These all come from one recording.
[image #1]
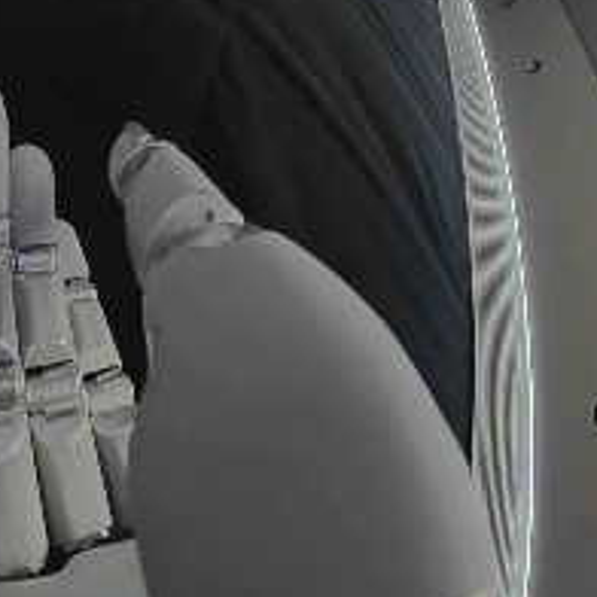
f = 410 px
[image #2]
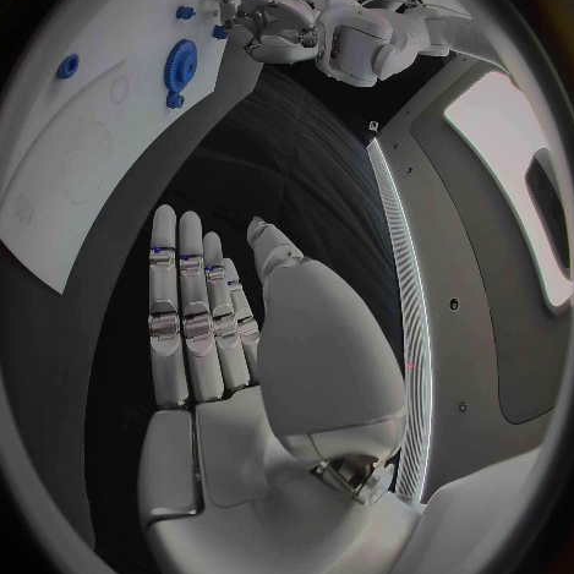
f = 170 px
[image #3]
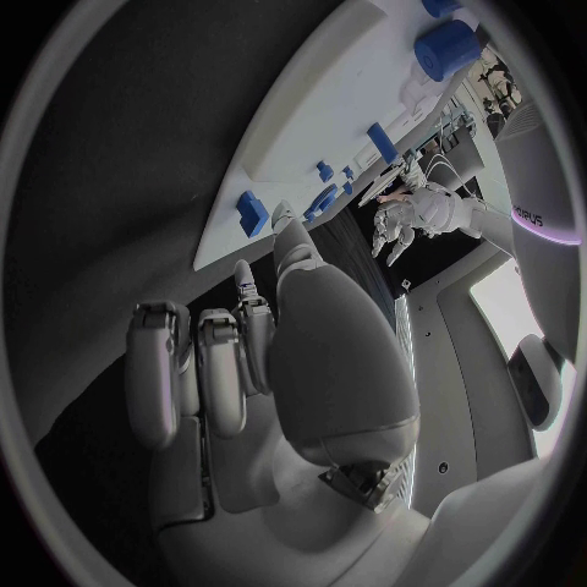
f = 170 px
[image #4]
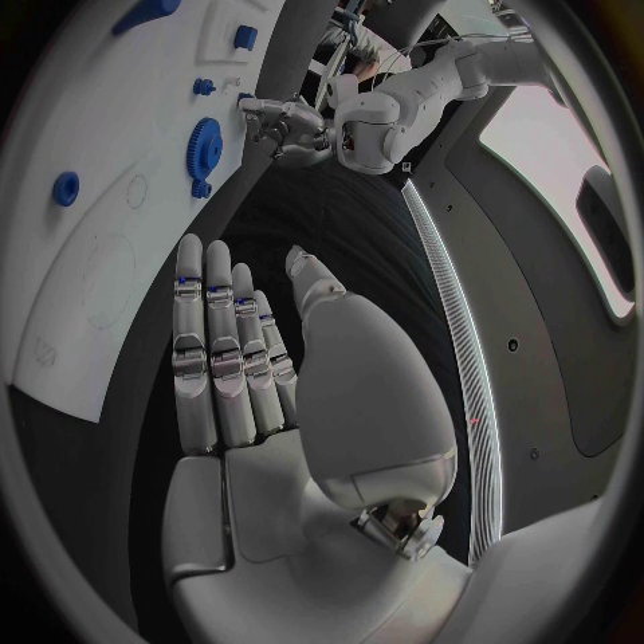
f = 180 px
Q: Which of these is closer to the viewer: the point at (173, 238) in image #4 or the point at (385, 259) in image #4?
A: The point at (173, 238) in image #4.
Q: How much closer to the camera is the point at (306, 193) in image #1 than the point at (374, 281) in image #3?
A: 1.14 m.
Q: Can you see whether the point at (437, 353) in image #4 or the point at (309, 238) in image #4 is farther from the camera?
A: The point at (437, 353) in image #4.
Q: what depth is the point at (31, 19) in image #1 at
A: 0.45 m.
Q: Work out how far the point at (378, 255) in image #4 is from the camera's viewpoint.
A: 1.09 m.
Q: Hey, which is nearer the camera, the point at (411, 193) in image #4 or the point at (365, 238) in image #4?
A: The point at (365, 238) in image #4.
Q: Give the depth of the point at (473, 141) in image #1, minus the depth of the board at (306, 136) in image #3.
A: 1.82 m.
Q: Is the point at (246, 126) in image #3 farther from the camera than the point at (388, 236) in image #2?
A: No.
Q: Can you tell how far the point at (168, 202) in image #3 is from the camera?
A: 0.08 m.
